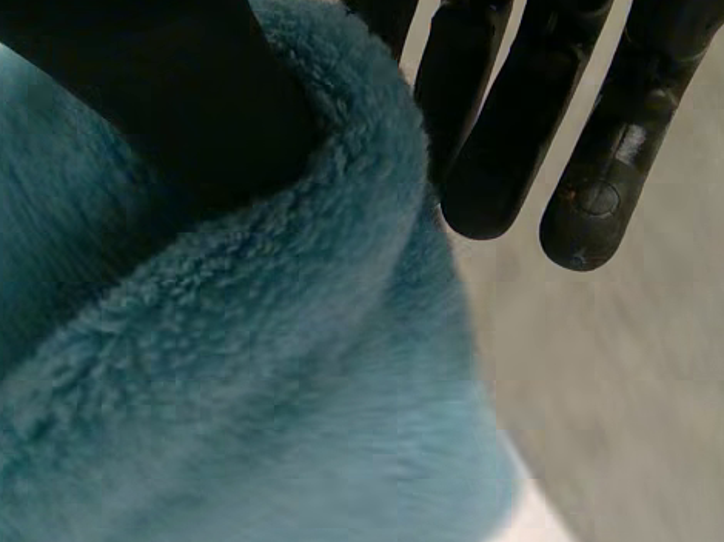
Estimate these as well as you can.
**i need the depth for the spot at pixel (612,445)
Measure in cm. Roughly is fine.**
Approximately 55 centimetres

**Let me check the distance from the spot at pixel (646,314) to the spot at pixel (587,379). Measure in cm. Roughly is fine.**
Approximately 8 centimetres

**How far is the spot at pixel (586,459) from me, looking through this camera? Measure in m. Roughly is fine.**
Approximately 0.57 metres

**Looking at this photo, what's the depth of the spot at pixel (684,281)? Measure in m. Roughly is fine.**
Approximately 0.53 metres

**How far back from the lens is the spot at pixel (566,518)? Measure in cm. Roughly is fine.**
Approximately 57 centimetres

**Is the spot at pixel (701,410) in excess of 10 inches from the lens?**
Yes

